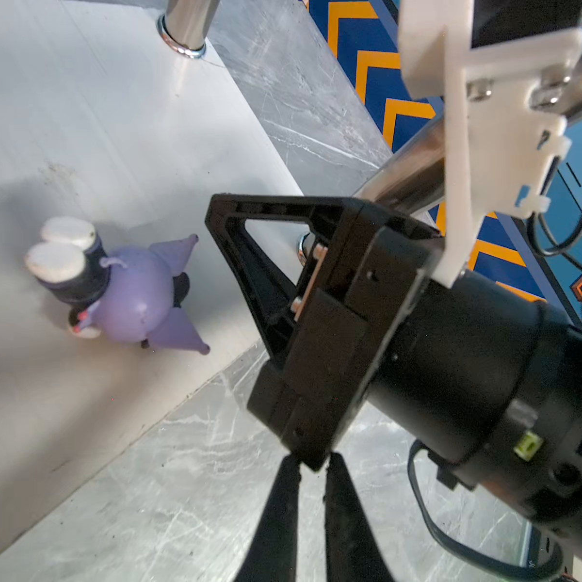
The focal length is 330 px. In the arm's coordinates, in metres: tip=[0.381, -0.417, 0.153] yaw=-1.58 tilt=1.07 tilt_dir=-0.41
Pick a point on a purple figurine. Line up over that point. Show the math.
Purple figurine: at (125, 289)
Spot straight below the gripper: (182, 466)
Gap right in the picture ≈ -0.056 m
Gap up in the picture ≈ 0.053 m
Picture right, in the arm's axes = (cos(yaw), sin(yaw)) = (cos(-1.58), sin(-1.58)) = (-0.009, -1.000)
Picture up, in the arm's axes = (-sin(yaw), cos(yaw)) = (1.000, -0.009)
Move = gap right × picture right + gap up × picture up = -0.056 × (-0.009, -1.000) + 0.053 × (1.000, -0.009) = (0.054, 0.056) m
Target = tip + move = (0.381, -0.417) + (0.054, 0.056) = (0.435, -0.361) m
Length of the move = √(0.054² + 0.056²) = 0.078 m
Lined up to begin with (within 0.02 m)? 0.078 ≥ 0.02, so no
